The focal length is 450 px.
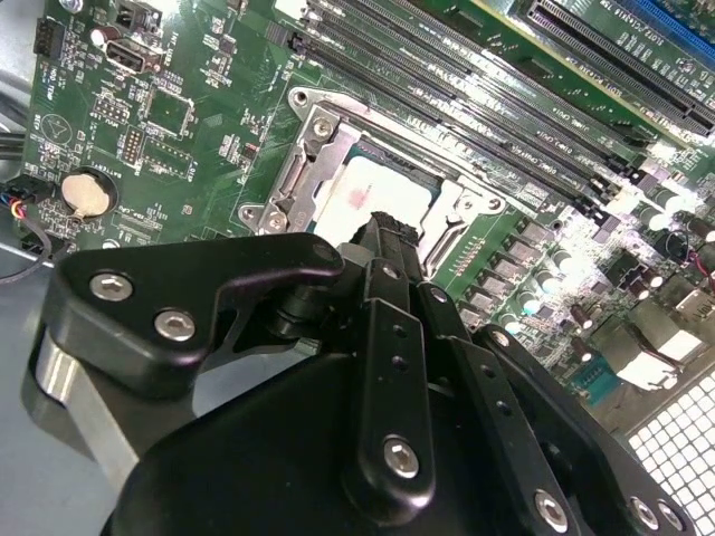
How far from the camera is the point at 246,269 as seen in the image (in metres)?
0.090

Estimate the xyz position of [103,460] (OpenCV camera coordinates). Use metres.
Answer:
(-0.037, 0.029, 0.065)

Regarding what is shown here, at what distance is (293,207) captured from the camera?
0.621 feet

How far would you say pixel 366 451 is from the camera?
0.200 feet

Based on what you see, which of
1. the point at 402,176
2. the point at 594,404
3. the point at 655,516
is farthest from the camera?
the point at 594,404

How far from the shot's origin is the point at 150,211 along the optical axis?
199 millimetres

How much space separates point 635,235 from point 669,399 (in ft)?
0.261

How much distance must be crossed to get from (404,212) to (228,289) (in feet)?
0.389

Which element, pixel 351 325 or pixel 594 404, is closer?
pixel 351 325

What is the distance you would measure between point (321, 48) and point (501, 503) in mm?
155

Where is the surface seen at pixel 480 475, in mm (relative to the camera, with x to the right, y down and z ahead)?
(21, 35, 73)

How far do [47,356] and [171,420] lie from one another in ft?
0.076

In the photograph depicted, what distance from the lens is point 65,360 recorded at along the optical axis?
0.068 metres

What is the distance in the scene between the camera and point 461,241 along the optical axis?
0.205 meters

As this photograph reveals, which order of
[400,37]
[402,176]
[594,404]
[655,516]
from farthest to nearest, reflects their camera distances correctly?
[594,404], [402,176], [400,37], [655,516]

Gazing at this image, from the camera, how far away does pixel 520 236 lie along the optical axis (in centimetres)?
20.2

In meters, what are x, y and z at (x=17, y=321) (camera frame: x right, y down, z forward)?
(-0.136, 0.022, 0.176)

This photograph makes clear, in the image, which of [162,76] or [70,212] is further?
[70,212]

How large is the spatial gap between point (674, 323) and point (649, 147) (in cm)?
8.5

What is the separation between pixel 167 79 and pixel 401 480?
171 mm

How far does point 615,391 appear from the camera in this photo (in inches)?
9.17

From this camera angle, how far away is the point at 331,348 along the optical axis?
0.348 ft
